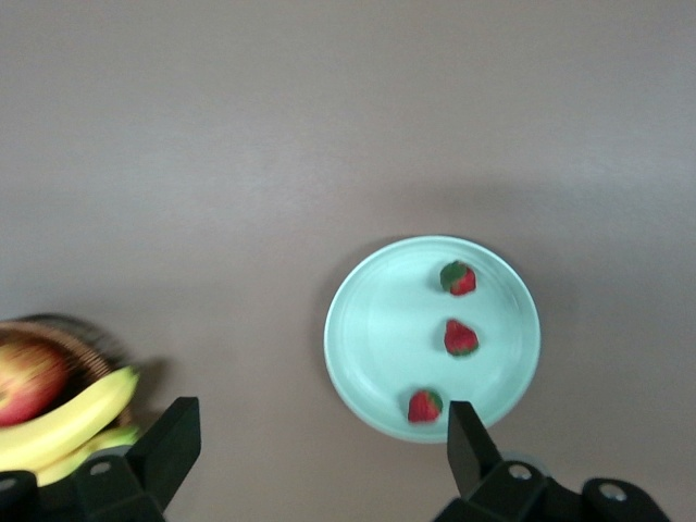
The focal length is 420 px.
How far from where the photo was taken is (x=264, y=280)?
41.2cm

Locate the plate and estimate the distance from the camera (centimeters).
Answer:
(380, 327), 41.4 centimeters

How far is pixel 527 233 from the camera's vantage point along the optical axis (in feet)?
1.295

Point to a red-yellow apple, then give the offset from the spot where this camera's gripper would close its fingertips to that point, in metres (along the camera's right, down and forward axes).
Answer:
(26, 376), offset (-0.278, 0.037, 0.207)

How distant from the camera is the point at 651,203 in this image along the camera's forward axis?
15.20 inches

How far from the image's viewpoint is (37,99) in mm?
389

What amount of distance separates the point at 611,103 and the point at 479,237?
0.539 feet

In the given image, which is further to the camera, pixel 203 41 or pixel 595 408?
pixel 595 408

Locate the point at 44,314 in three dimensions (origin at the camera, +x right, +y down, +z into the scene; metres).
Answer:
(-0.314, 0.050, 0.426)

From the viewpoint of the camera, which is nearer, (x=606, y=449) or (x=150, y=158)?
(x=150, y=158)

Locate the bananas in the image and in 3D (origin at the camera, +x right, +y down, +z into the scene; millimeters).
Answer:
[66,418], at (-252, 135, 369)

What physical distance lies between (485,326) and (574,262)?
0.104 meters

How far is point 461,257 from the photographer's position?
394 millimetres

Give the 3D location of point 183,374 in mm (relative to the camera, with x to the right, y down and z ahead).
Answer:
(-173, 112, 432)

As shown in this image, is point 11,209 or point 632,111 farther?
point 11,209

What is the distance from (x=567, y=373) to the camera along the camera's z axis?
16.46 inches

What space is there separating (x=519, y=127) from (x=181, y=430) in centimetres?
36.6

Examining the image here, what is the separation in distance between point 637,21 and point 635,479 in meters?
0.441

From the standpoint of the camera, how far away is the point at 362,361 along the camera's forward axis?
417mm

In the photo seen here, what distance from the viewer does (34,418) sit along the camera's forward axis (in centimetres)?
38.2
